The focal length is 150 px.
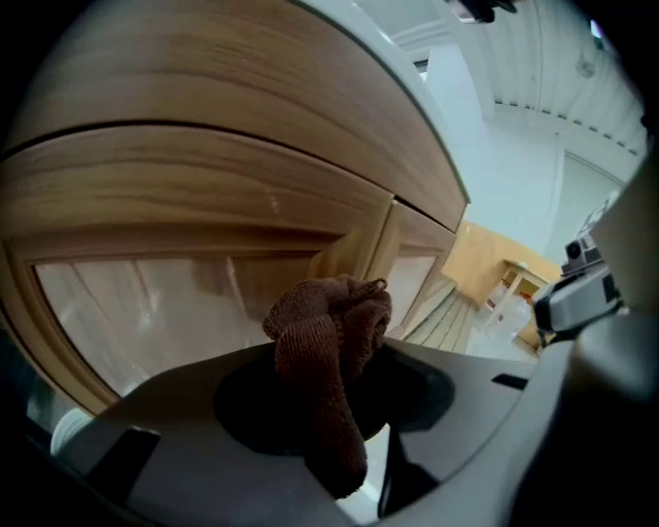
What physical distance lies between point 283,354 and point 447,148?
242mm

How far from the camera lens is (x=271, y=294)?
0.100m

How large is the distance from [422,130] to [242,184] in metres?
0.143

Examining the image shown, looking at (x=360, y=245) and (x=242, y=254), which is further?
(x=360, y=245)

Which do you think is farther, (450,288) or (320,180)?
(450,288)

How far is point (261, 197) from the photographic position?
0.060 m

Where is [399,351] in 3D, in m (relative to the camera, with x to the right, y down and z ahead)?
(0.037, 0.048, 0.075)

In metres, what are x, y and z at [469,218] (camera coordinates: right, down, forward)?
(1.942, -0.628, 1.736)

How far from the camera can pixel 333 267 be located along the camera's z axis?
0.109m

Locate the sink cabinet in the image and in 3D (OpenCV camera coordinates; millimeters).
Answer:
[205,205], at (-49, -22, 49)

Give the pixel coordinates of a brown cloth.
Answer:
[333,346]

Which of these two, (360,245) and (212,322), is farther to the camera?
(360,245)

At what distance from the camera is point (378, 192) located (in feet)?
0.326

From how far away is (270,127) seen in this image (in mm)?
48

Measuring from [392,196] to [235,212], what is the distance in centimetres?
10.5

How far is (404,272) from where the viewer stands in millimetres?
203

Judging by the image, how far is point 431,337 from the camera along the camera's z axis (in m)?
0.809

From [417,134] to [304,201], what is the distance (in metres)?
0.113

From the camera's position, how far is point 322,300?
0.301 feet
